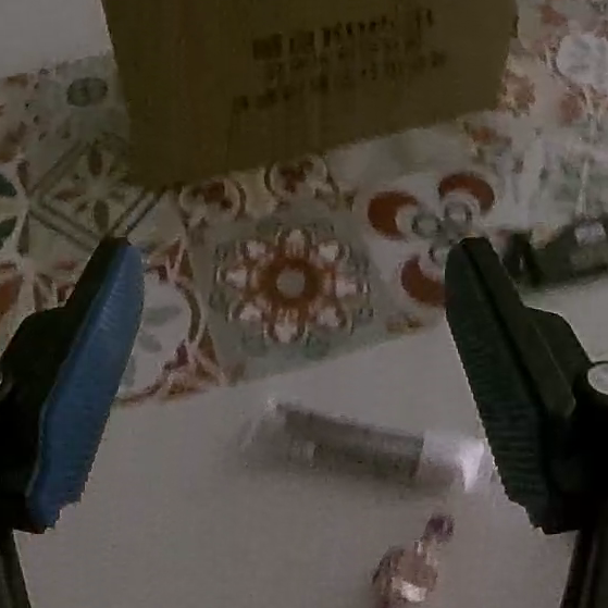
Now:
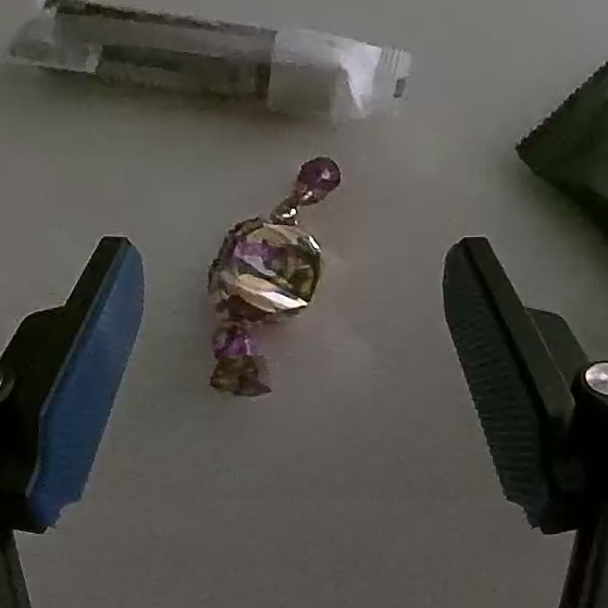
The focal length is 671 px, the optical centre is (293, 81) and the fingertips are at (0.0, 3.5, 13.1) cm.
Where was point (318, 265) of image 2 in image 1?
[435, 576]
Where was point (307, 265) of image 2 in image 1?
[429, 576]
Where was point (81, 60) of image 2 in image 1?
[301, 452]
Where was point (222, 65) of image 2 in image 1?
[389, 460]
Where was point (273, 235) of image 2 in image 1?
[410, 558]
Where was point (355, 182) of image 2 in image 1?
[465, 536]
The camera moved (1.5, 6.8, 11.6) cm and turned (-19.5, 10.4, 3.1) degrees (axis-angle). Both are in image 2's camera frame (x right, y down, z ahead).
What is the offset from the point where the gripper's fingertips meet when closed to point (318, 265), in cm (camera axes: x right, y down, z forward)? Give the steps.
In image 1: (435, 576)
Lens distortion: too large to triangulate
Depth by eye ≈ 13.9 cm
Right of the camera = (x − centre x) × depth / focal length = (318 − 293) × 13.9 / 671 = 0.5 cm
Down from the camera = (y − centre y) × depth / focal length = (265 − 81) × 13.9 / 671 = 3.8 cm
Offset = (right, down, depth) − fingertips = (0.5, 3.8, 13.9) − (0.0, 3.5, 13.1) = (0.5, 0.3, 0.8) cm
Is that point where the fingertips would close? maybe
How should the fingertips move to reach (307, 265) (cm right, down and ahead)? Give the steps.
In image 1: (429, 576)
Lens distortion: too large to triangulate
Depth by eye ≈ 13.8 cm
Right of the camera = (x − centre x) × depth / focal length = (307 − 293) × 13.8 / 671 = 0.3 cm
Down from the camera = (y − centre y) × depth / focal length = (265 − 81) × 13.8 / 671 = 3.8 cm
Offset = (right, down, depth) − fingertips = (0.3, 3.8, 13.8) − (0.0, 3.5, 13.1) = (0.3, 0.3, 0.7) cm
Is that point where the fingertips would close? maybe
